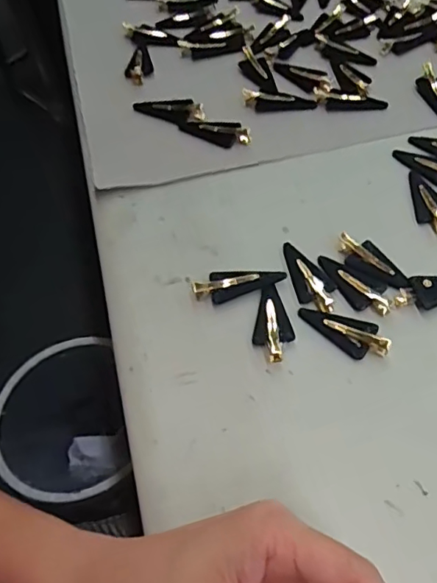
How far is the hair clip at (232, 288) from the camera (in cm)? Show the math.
Opposite edges: (196, 299), (274, 271)
Actual span ≈ 5.5 cm
Apparent span = √((274 − 196)² + (299 − 271)²) = 83 px
Focal length ≈ 540 px
Depth = focal length × actual span / apparent span = 540 × 5.5 / 83 = 35.8 cm
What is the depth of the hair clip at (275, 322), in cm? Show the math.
Opposite edges: (272, 282), (274, 362)
Actual span ≈ 5.0 cm
Apparent span = √((274 − 272)² + (362 − 282)²) = 80 px
Depth = focal length × actual span / apparent span = 540 × 5.0 / 80 = 33.8 cm
